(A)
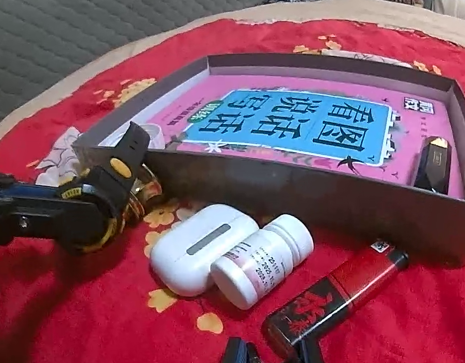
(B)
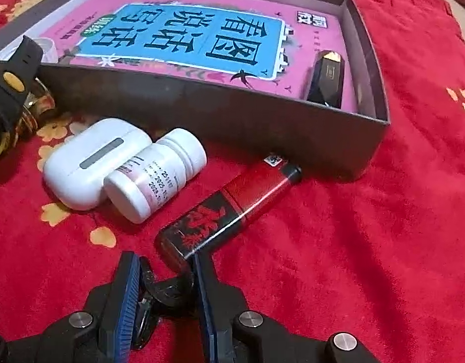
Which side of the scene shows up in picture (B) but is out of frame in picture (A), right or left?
Right
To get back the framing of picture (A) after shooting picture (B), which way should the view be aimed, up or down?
Up
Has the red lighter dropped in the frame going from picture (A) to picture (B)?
No
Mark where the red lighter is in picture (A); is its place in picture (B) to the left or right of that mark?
Left
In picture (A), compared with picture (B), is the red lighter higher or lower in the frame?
Lower
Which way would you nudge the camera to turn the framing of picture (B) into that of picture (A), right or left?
Left
